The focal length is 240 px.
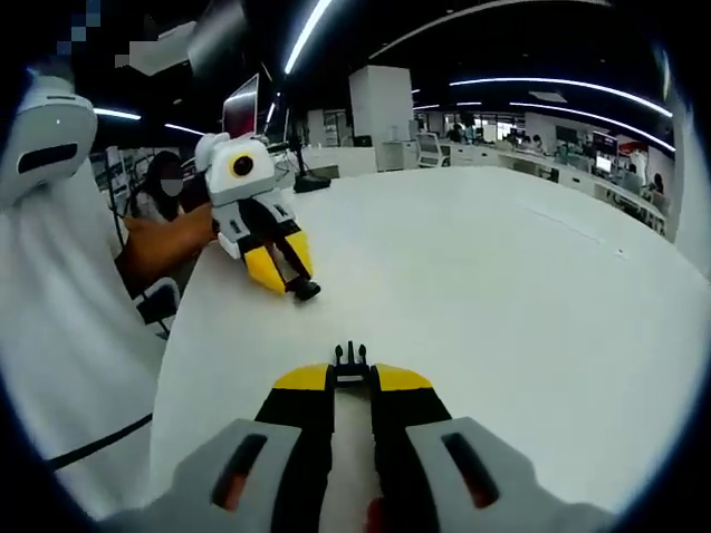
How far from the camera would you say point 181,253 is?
298mm

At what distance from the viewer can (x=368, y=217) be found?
1.183 ft

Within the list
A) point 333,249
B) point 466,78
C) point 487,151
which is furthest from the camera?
point 466,78

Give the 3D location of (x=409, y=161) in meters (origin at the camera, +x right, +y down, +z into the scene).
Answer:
(0.905, -1.780, 3.645)

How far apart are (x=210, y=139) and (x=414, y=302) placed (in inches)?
10.78

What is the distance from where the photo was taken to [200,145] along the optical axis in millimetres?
200

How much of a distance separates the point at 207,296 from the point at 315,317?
0.429 feet

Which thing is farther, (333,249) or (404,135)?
(404,135)

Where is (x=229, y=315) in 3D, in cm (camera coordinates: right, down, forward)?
(-11.3, 4.4, 18.7)

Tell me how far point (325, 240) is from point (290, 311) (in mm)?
136

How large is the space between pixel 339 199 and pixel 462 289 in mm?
350

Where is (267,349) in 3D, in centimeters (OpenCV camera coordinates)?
(-6.3, 5.9, 15.3)

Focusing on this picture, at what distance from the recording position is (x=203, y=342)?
0.157 meters

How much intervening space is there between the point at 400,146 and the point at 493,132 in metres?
2.565

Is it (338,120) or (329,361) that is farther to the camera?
(338,120)

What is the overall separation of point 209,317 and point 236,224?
97 millimetres

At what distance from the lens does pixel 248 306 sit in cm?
19.7

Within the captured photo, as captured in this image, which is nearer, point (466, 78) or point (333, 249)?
point (333, 249)

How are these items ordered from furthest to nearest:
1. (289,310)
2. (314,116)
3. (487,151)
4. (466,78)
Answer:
(314,116)
(466,78)
(487,151)
(289,310)

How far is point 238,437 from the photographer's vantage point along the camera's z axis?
48 millimetres

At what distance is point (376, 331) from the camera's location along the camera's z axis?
162mm

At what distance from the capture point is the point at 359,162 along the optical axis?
6.974 ft

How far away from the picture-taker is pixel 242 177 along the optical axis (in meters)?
0.218
